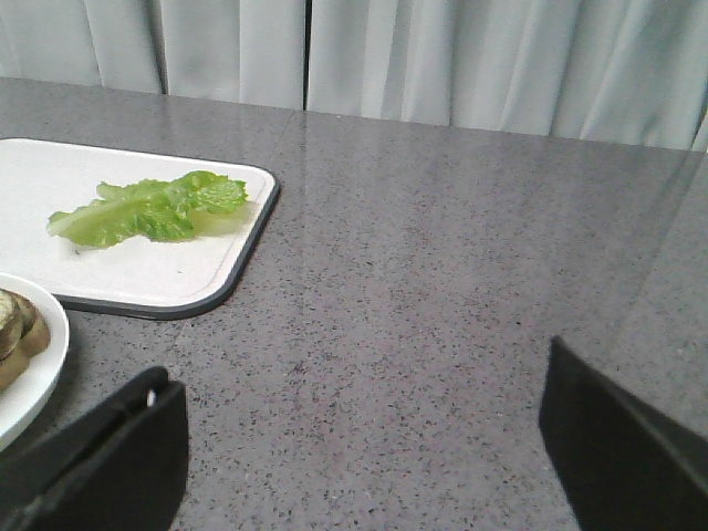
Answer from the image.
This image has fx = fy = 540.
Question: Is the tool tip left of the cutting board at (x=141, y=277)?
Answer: No

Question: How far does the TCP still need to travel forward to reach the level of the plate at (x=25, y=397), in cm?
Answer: 15.5

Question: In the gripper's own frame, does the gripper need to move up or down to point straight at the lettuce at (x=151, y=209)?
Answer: down

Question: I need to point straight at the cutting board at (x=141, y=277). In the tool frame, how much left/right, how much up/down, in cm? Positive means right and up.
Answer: -16.1, -8.8

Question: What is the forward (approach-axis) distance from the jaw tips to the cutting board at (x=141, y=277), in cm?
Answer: 27.5

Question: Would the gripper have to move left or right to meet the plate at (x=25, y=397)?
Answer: left

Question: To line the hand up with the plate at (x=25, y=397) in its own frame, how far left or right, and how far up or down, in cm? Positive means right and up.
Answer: -18.2, -10.9

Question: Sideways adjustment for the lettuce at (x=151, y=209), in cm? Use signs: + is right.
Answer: -17.3

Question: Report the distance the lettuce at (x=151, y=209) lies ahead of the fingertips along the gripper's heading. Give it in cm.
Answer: 34.2

